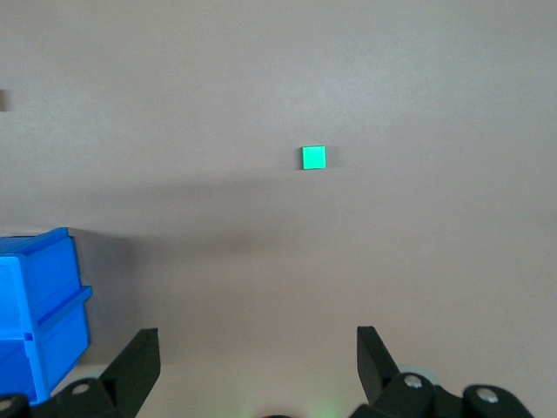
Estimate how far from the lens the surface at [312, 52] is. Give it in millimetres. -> 526 millimetres
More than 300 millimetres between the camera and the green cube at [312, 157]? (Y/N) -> Y
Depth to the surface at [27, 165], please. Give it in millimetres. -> 581 millimetres
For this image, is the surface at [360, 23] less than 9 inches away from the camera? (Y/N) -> N
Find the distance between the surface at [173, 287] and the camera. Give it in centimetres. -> 62 centimetres
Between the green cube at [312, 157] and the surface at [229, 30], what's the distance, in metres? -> 0.24 metres
